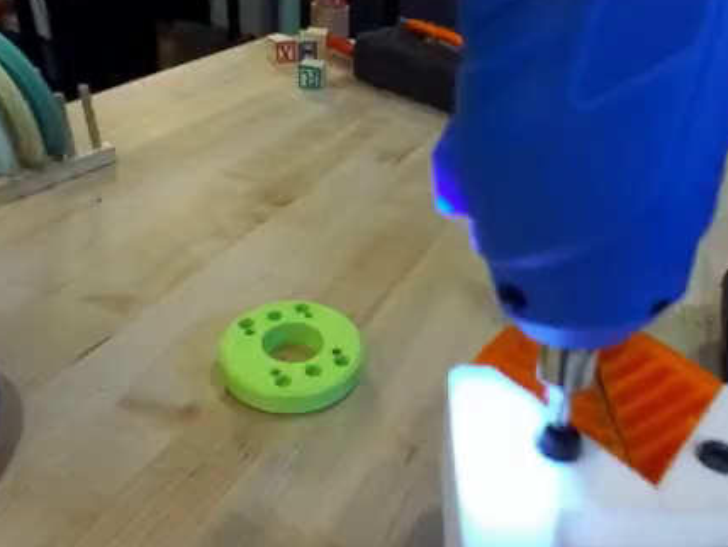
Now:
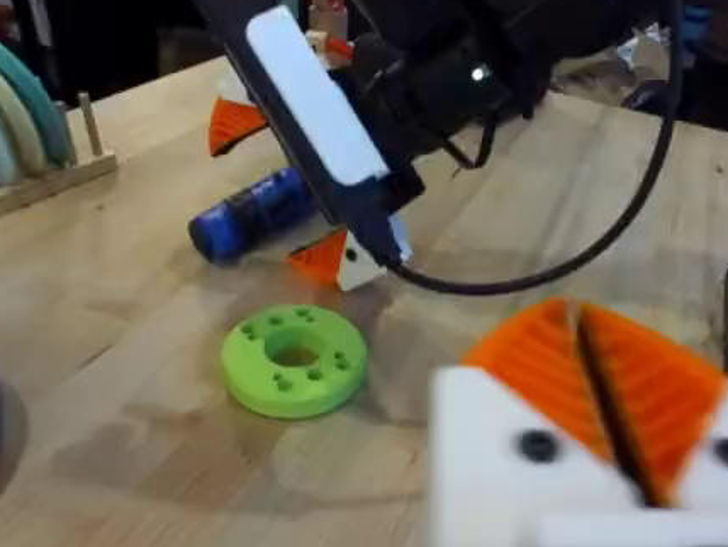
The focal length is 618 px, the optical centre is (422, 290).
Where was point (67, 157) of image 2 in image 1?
[65, 148]
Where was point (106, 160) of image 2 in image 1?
[105, 153]
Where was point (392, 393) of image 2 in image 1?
[391, 389]
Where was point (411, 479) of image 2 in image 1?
[408, 475]
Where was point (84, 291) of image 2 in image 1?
[81, 283]
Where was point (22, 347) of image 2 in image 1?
[18, 338]
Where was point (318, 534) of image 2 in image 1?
[313, 529]
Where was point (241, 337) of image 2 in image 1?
[239, 331]
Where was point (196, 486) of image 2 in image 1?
[191, 480]
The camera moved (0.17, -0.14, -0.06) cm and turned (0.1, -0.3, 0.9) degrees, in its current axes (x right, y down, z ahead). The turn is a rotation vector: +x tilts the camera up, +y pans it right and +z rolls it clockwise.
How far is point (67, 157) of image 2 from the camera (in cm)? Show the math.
Match in image 1: (65, 148)
Lens distortion: small
Corrected for the turn = (65, 148) rotated by (-0.1, 0.3, -0.9) degrees = (67, 155)
Disparity in y = 155 - 157 = -2 px, too small to triangulate
Estimated depth ≈ 53.8 cm
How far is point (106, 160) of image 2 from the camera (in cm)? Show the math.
Match in image 1: (105, 153)
Lens distortion: small
Corrected for the turn = (105, 153) rotated by (-0.1, 0.3, -0.9) degrees = (107, 159)
Disparity in x = 107 - 106 = 1 px, too small to triangulate
Estimated depth ≈ 57.3 cm
